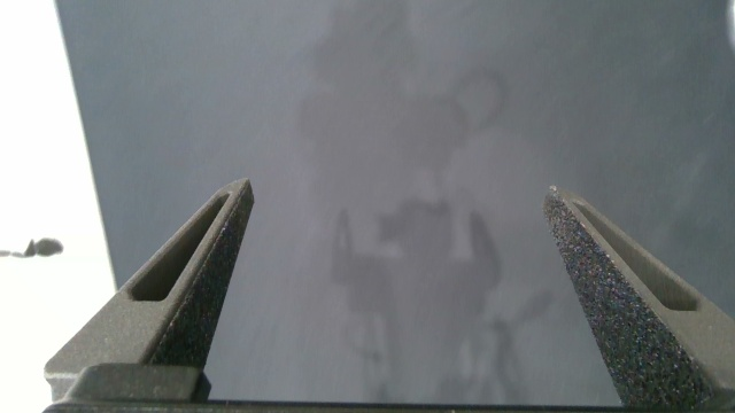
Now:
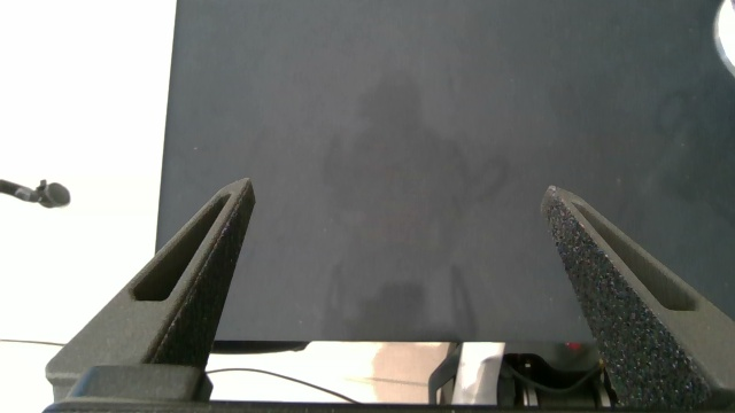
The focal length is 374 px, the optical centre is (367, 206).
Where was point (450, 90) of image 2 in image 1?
[411, 158]
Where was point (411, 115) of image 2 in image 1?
[371, 197]
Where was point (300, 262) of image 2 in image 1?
[287, 382]
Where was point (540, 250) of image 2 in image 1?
[542, 329]
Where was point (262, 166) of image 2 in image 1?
hidden
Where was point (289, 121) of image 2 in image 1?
hidden
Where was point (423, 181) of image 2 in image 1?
[399, 274]
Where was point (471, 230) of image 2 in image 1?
[462, 318]
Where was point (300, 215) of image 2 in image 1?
[274, 333]
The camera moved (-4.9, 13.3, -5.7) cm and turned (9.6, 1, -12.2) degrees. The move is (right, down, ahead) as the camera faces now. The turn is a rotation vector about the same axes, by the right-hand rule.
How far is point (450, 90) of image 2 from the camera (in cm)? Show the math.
In image 1: (411, 158)
Lens distortion: small
Corrected for the turn = (411, 158) rotated by (-9.6, -1, 12.2) degrees = (407, 230)
Disparity in y = 230 − 90 = 140 px
Pixels from centre = 230 − 206 = 24 px
Depth = (focal length × move down − pixels from centre × move ahead) ÷ disparity = (374 × 13.3 − 24 × (-5.7)) ÷ 140 = (4974.2 − (-136.8)) ÷ 140 = 5111 ÷ 140 = 36.5 cm
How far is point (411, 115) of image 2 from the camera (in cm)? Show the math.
In image 1: (371, 197)
Lens distortion: small
Corrected for the turn = (371, 197) rotated by (-9.6, -1, 12.2) degrees = (360, 260)
Disparity in y = 260 − 115 = 145 px
Pixels from centre = 260 − 206 = 54 px
Depth = (focal length × move down − pixels from centre × move ahead) ÷ disparity = (374 × 13.3 − 54 × (-5.7)) ÷ 145 = (4974.2 − (-307.8)) ÷ 145 = 5282 ÷ 145 = 36.4 cm
